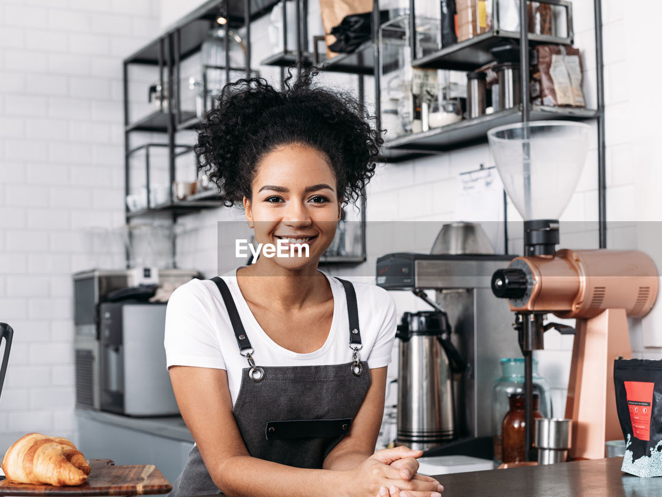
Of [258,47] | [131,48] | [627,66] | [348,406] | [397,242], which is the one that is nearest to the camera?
[348,406]

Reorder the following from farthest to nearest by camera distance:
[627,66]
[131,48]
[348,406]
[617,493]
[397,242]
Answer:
[131,48] > [397,242] > [627,66] > [348,406] > [617,493]

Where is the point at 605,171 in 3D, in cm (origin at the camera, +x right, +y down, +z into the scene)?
(77, -21, 238)

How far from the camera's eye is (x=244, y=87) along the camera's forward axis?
1899 mm

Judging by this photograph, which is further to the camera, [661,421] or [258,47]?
[258,47]

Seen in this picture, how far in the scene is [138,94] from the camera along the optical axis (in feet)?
16.4

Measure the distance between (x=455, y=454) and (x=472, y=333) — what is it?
1.13ft

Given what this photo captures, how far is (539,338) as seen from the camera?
2020 mm

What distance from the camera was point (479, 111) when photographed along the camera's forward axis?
2.51 meters

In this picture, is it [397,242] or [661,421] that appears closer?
[661,421]

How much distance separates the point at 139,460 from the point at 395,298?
1371mm

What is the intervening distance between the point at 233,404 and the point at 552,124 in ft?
3.43

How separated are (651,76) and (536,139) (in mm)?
414

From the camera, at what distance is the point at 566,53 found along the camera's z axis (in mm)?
2411

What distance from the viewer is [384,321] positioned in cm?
163

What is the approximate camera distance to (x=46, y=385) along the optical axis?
464 centimetres

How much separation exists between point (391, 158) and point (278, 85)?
0.94 meters

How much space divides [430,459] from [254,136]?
1.05 metres

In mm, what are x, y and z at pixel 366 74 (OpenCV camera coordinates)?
(134, -663, 3240)

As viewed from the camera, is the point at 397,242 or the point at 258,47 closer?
the point at 397,242

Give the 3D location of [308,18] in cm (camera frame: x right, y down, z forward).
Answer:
(-10, -98, 361)

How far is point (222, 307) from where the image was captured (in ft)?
4.96

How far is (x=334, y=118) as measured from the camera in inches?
63.5
